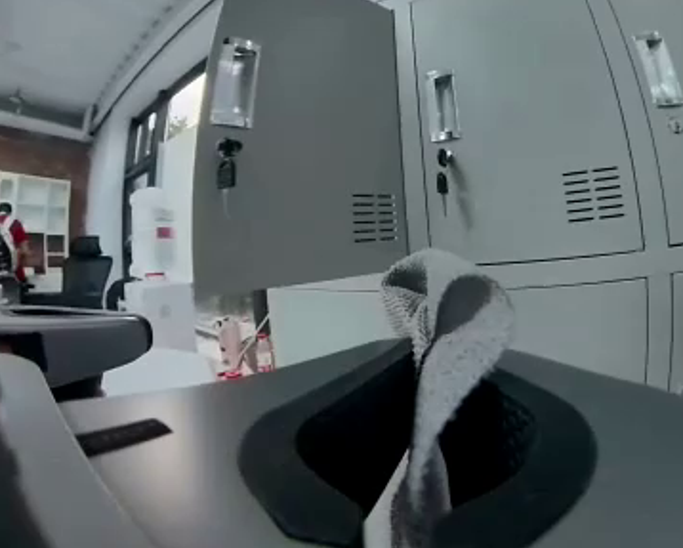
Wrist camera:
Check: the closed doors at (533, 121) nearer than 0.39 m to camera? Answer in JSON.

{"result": true}

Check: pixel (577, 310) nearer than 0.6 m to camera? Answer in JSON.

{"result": true}

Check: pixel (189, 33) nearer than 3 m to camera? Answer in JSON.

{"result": true}

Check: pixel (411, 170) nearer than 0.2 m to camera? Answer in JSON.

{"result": false}

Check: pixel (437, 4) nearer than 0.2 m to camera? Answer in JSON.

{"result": false}

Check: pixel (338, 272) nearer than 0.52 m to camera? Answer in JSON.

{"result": true}

